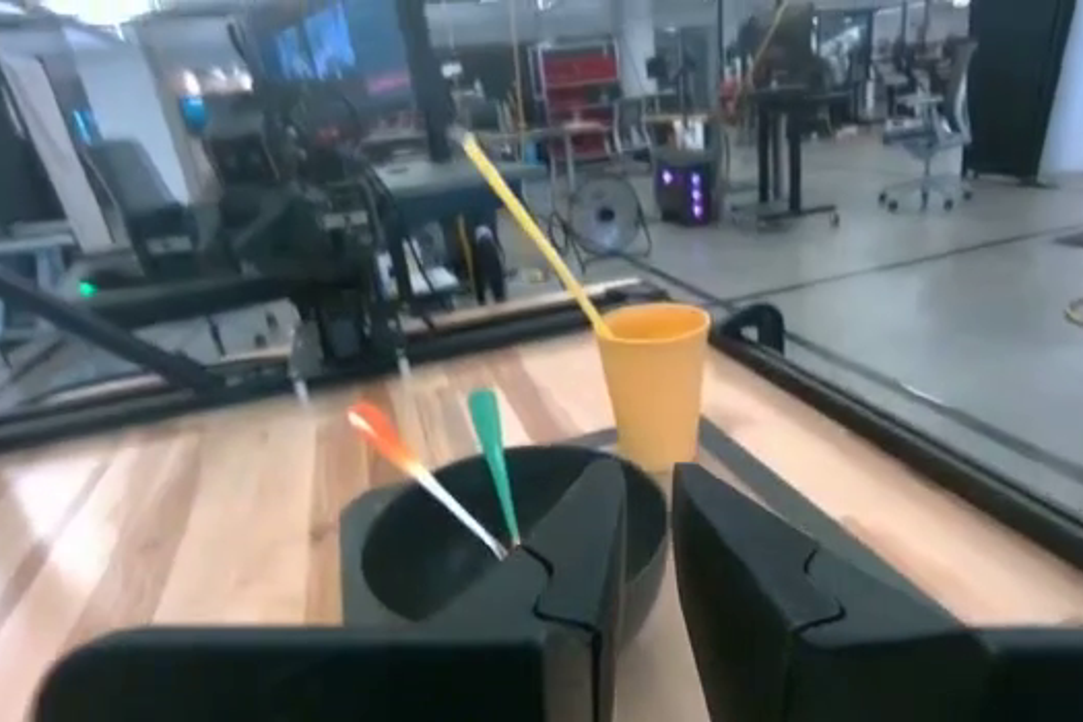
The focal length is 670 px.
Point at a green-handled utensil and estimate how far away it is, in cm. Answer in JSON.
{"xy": [485, 415], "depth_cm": 38.6}
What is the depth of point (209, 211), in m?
0.497
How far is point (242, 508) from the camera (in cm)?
49.1
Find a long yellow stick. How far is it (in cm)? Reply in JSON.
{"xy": [553, 258], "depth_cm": 42.9}
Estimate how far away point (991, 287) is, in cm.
327.9
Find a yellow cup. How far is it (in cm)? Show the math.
Location: (654, 349)
Edge pixels: (609, 387), (700, 387)
Apparent size = 700 - 609 = 91 px
Actual size ~ 6.2 cm
Depth = focal length * actual size / apparent size = 670 * 6.2 / 91 = 45.6 cm
